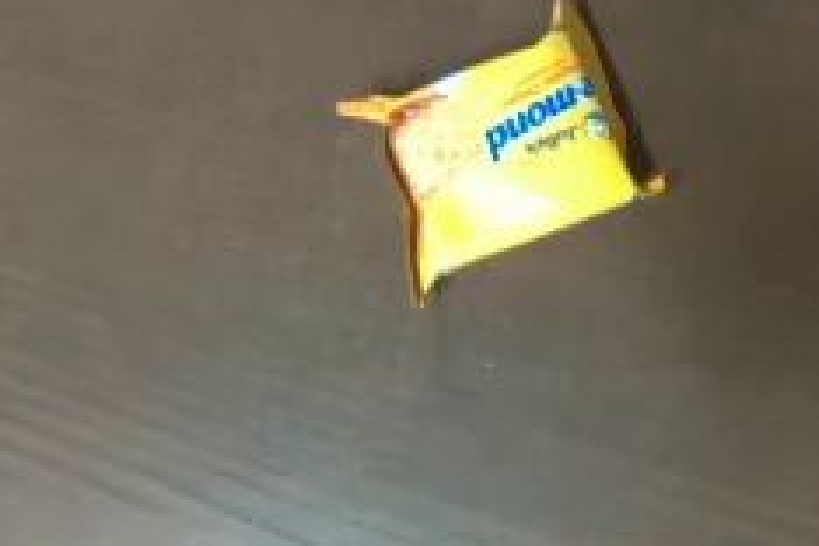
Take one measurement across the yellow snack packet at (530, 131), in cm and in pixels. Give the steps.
Actual span ≈ 6.1 cm
Edges: (404, 192), (613, 92)
Apparent span = √((613 − 404)² + (192 − 92)²) = 232 px
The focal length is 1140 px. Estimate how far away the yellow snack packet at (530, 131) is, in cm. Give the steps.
Depth = focal length × actual span ÷ apparent span = 1140 × 6.1 ÷ 232 = 30.0 cm
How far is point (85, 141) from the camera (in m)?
0.336
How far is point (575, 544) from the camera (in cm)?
32.2
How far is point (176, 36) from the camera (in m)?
0.335
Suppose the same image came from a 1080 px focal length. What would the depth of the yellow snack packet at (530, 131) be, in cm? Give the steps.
Depth = focal length × actual span ÷ apparent span = 1080 × 6.1 ÷ 232 = 28.4 cm
